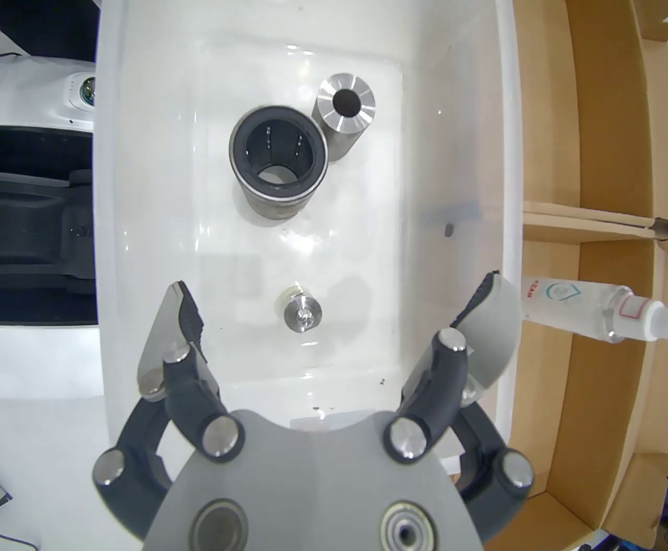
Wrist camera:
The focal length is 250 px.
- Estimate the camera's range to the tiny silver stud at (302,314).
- It's roughly 15.9 centimeters from the lens.
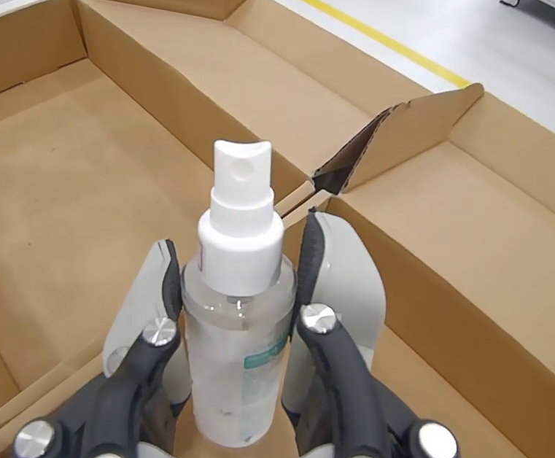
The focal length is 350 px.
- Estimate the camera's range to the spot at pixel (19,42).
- It's roughly 30.9 centimeters from the lens.
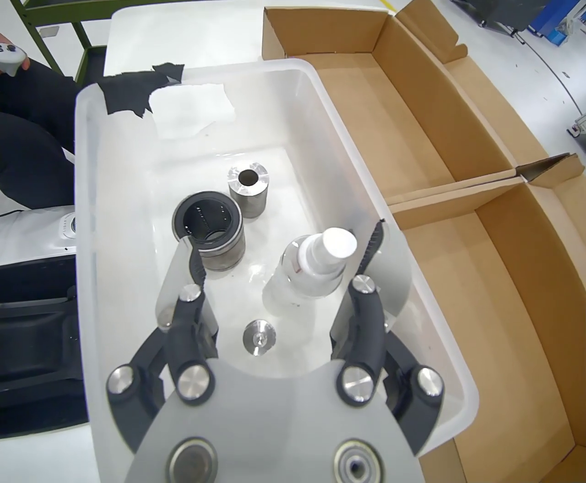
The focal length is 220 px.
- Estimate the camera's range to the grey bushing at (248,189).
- It's roughly 19.7 centimeters from the lens.
